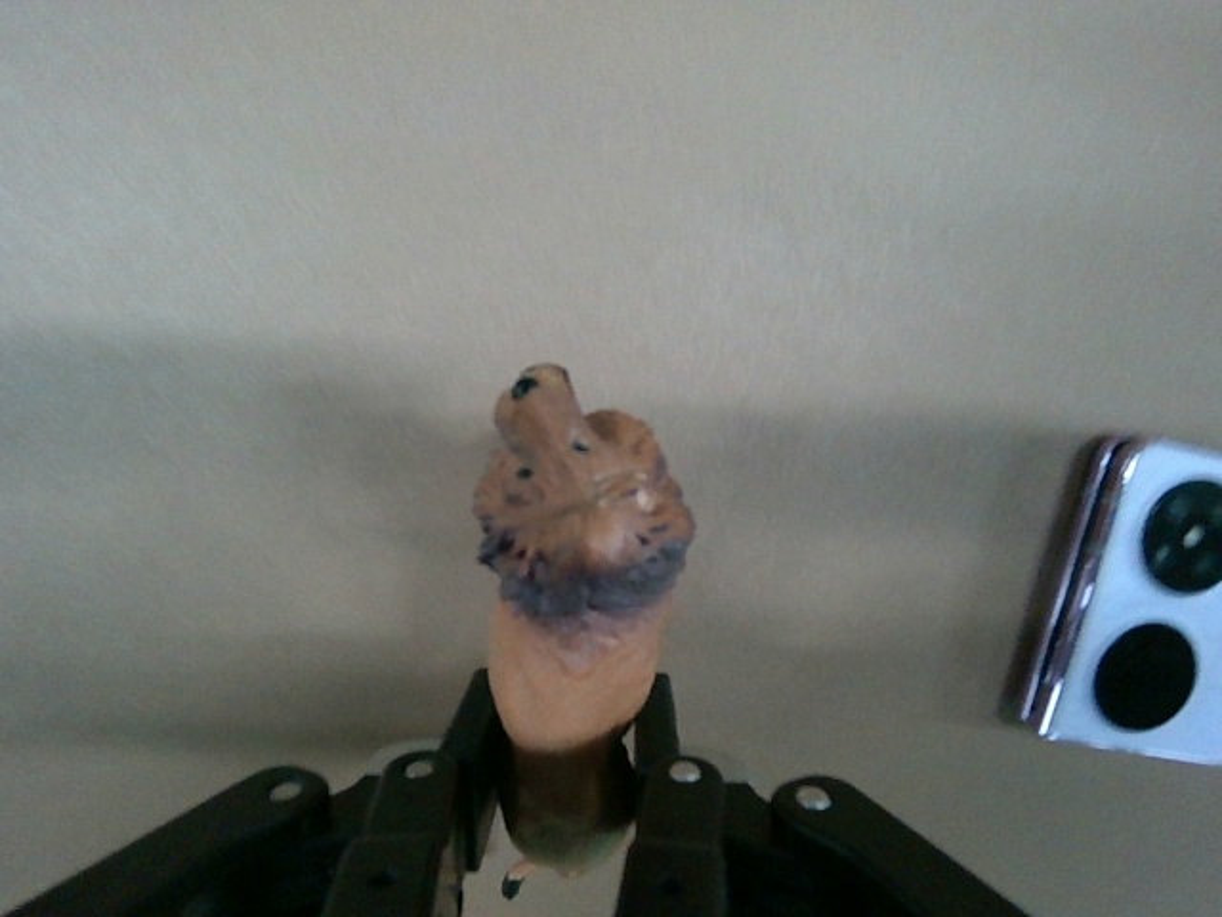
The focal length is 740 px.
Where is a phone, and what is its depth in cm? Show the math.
Position in the image: (1117, 658)
Opposite edges: (1109, 748), (1153, 440)
Apparent span = √((1153 − 1109)² + (748 − 440)²) = 311 px
True span ≈ 8.4 cm
Distance from the camera = focal length × true span / apparent span = 740 × 8.4 / 311 = 20.0 cm
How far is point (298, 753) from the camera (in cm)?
18.3
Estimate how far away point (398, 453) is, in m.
0.175
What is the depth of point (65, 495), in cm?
16.6
